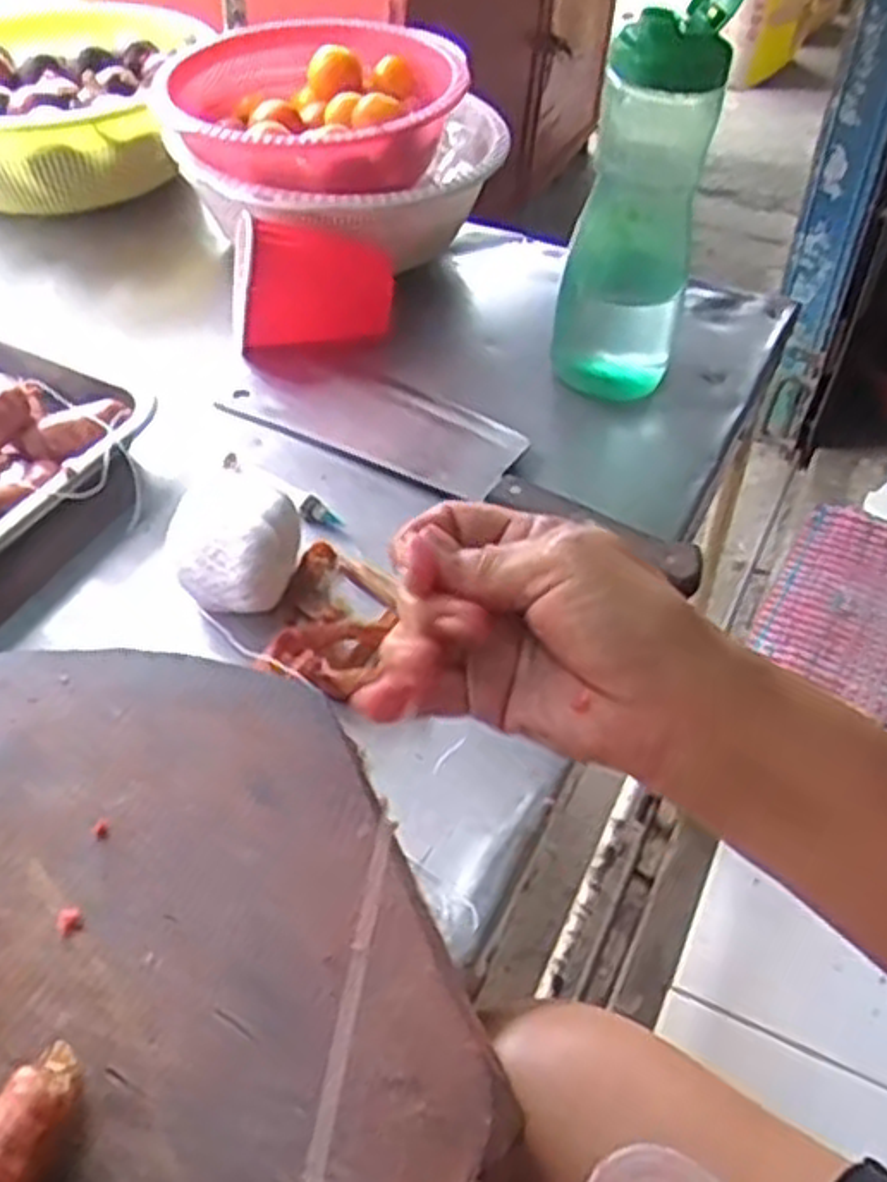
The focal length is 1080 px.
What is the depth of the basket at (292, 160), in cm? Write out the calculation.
Endpoints: (150, 91), (468, 91)
Real span: about 25.0 cm
Apparent span = 468 - 150 = 318 px
Depth = focal length * real span / apparent span = 1080 * 25.0 / 318 = 84.9 cm
